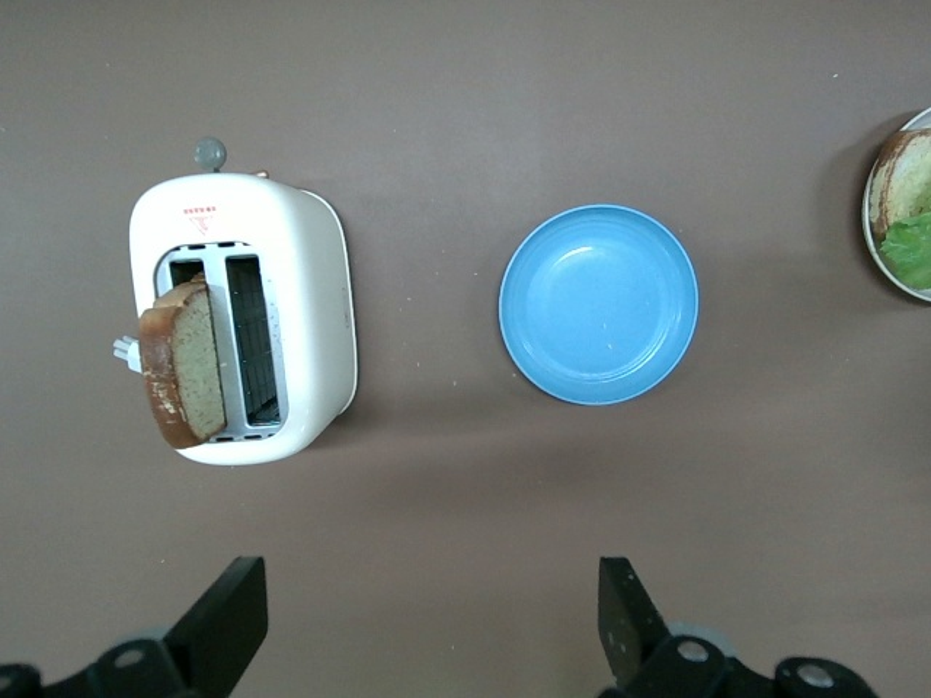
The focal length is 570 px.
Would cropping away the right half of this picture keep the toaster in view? yes
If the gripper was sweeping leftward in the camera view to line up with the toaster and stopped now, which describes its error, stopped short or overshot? stopped short
